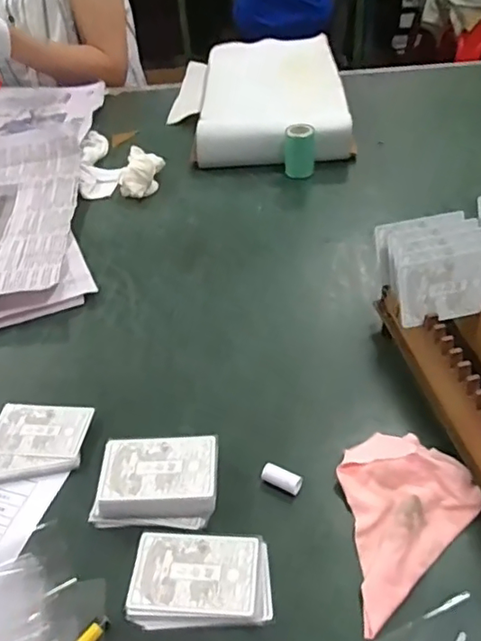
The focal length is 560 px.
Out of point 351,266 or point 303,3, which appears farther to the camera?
point 303,3

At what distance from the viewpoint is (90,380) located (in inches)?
20.96

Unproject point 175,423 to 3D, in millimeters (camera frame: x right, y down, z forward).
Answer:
(-57, 91, 490)

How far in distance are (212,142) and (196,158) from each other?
4.0 centimetres

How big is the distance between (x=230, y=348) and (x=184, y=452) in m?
0.15

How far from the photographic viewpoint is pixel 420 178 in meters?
0.80

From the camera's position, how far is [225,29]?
7.876 feet

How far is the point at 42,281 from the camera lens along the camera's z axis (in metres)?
0.65

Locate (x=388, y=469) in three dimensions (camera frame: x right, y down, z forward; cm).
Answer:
(11.3, 11.4, 42.5)

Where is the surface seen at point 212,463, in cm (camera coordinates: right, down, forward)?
(-2.2, 10.9, 42.4)

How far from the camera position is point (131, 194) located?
2.534 ft

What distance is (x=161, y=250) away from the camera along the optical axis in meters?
0.70

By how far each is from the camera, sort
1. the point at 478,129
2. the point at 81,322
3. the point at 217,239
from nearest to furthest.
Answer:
the point at 81,322 < the point at 217,239 < the point at 478,129

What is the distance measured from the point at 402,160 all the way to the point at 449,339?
47.1 centimetres

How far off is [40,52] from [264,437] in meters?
1.04

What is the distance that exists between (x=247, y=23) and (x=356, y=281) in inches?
77.54

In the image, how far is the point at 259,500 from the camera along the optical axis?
43.0cm

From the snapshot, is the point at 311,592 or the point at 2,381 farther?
the point at 2,381

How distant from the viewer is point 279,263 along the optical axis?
2.156 feet

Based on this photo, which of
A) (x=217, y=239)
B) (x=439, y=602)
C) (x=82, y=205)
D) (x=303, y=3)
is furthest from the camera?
(x=303, y=3)

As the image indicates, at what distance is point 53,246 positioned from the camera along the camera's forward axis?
2.297 ft

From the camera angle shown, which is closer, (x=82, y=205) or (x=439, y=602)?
(x=439, y=602)

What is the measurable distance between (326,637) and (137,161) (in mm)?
635
